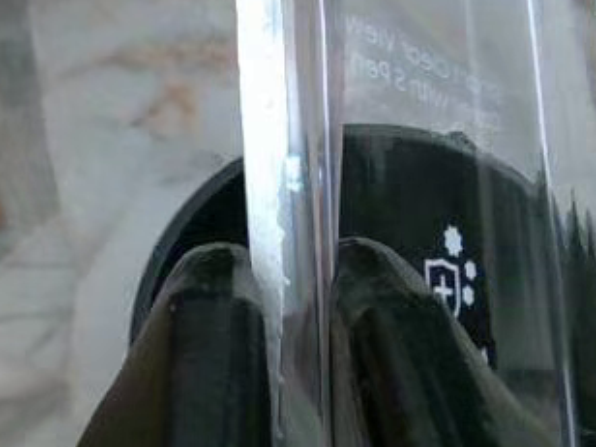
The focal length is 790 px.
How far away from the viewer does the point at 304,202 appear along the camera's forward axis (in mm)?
96

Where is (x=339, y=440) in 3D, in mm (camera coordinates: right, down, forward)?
(4, 21, 79)

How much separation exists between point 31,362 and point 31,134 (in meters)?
0.23

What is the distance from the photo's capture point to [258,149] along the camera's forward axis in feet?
0.30

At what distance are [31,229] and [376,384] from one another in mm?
715

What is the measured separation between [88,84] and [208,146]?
14.3 cm

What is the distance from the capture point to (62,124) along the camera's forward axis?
77.5 centimetres

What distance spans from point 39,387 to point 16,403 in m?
0.02

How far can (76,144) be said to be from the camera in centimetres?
76.9

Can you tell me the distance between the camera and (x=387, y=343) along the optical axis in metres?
0.07

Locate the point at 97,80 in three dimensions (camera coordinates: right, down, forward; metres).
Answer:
(-0.207, -0.148, 0.794)

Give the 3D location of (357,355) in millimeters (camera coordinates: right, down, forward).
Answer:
(5, 12, 73)

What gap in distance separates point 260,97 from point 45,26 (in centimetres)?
78.5

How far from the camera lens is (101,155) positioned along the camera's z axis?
767 mm

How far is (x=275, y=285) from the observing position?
9.1cm

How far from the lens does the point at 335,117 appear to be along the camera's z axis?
0.408 ft

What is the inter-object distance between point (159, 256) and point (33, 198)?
0.975 feet

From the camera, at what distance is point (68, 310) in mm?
708
